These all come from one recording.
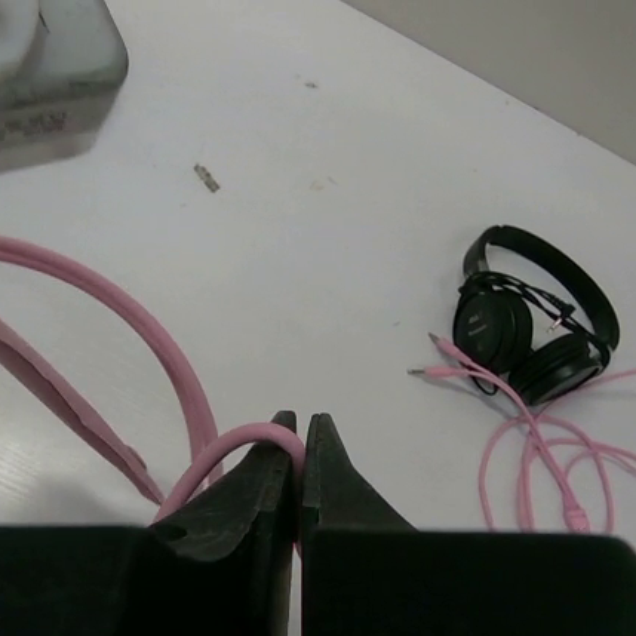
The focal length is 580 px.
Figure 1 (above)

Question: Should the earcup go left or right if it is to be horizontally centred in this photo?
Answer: Left.

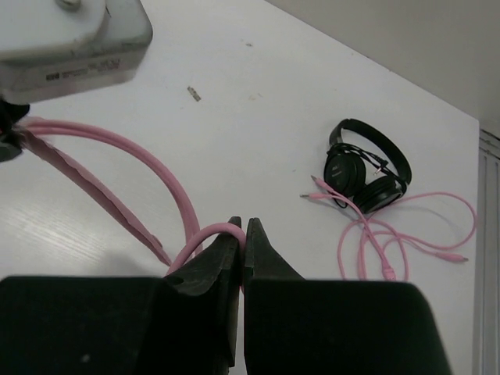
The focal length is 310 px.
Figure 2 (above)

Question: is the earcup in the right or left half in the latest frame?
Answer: Right.

